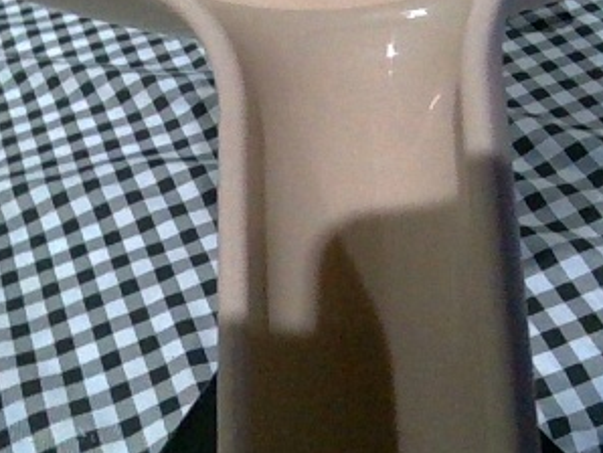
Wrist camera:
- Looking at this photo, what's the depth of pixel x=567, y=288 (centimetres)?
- ~39.1 centimetres
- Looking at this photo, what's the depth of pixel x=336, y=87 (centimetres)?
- ~10.7 centimetres
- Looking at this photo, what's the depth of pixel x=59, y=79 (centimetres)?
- ~54.5 centimetres
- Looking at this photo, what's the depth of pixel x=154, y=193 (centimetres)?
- ~45.8 centimetres
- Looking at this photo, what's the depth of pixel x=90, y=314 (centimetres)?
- ~40.5 centimetres
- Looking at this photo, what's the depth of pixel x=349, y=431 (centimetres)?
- ~8.6 centimetres
